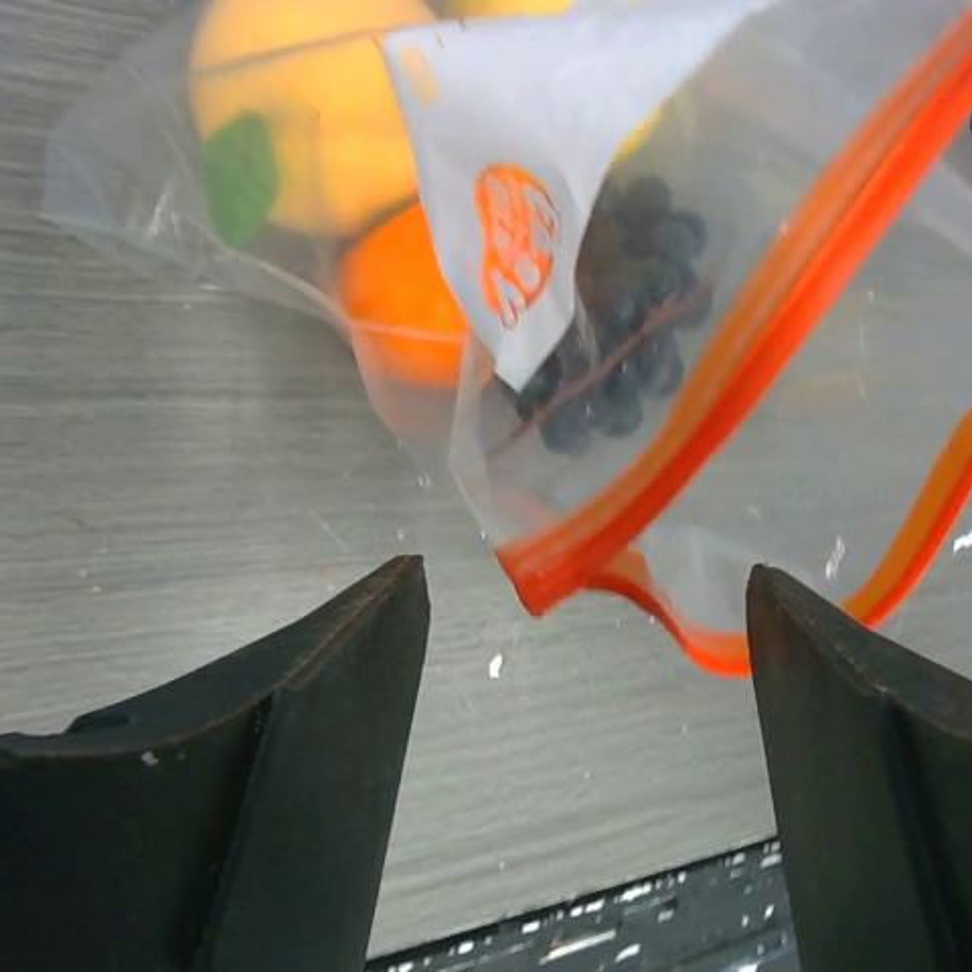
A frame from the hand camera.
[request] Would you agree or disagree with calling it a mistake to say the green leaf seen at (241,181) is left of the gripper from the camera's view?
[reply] disagree
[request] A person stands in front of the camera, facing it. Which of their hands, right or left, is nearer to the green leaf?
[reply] right
